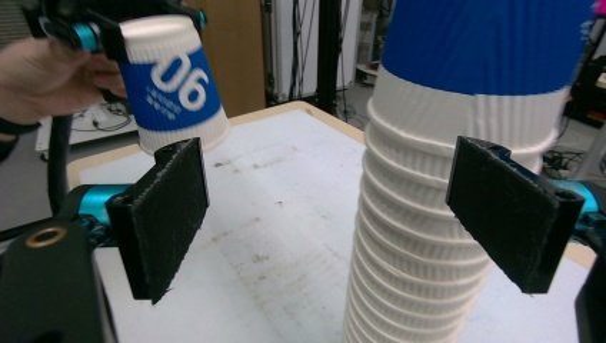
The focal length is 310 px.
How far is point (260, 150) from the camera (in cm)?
64.3
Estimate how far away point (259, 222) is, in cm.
46.3
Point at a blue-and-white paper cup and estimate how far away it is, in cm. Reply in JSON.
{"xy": [169, 82], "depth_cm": 23.0}
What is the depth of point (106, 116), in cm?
203.3
